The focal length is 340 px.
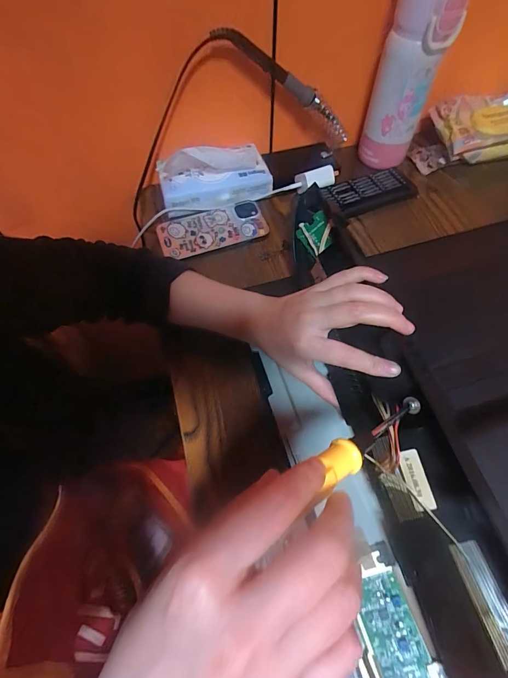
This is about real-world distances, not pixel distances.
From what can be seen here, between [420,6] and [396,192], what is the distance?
189mm

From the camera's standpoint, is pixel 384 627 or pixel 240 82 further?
pixel 240 82

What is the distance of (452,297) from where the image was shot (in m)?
0.359

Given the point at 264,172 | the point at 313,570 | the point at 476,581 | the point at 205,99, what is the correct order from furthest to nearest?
the point at 205,99 → the point at 264,172 → the point at 476,581 → the point at 313,570

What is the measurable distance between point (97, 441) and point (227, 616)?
1.089 metres

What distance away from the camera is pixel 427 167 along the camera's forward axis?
500mm

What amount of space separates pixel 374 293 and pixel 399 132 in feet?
1.076

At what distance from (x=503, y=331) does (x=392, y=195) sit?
0.243 metres

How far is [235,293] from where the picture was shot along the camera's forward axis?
0.343m

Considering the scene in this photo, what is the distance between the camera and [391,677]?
9.14 inches

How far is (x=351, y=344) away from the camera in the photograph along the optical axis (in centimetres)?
26.0

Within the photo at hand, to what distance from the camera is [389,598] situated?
0.247 meters

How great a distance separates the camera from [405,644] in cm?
23.5

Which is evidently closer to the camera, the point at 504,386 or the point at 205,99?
the point at 504,386

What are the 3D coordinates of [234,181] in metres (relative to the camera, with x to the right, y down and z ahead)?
(-0.027, -0.219, 0.470)

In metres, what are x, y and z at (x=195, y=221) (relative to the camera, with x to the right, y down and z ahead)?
(-0.082, -0.165, 0.476)

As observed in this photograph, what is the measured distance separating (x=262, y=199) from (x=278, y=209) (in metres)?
0.028

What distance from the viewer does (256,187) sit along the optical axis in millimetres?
482

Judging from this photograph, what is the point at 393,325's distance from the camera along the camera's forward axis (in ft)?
0.821

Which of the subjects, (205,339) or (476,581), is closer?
(476,581)

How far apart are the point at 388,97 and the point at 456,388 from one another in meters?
0.369

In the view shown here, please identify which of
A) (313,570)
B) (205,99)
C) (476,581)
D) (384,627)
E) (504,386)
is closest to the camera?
(313,570)

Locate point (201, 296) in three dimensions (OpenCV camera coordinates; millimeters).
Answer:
(-54, -44, 348)
